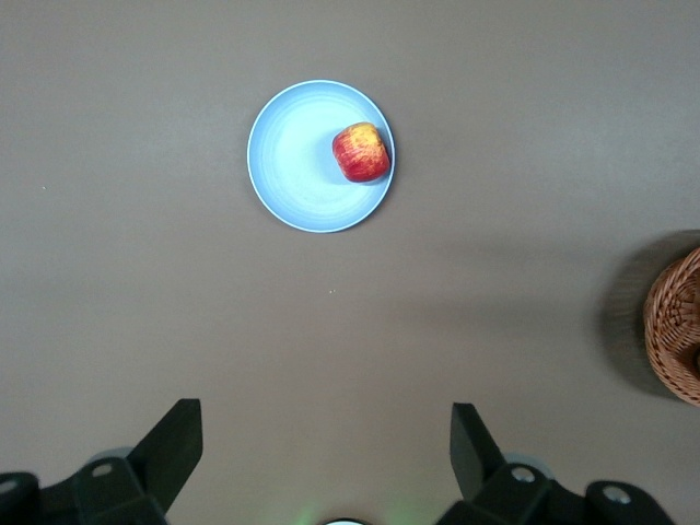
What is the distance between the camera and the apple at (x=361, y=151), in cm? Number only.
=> 51.3
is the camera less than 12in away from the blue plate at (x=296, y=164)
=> No
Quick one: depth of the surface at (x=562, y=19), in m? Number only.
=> 0.541
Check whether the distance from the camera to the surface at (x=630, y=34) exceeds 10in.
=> Yes
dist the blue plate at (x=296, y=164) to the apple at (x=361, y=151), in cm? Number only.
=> 11.7
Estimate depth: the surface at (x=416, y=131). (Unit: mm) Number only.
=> 578
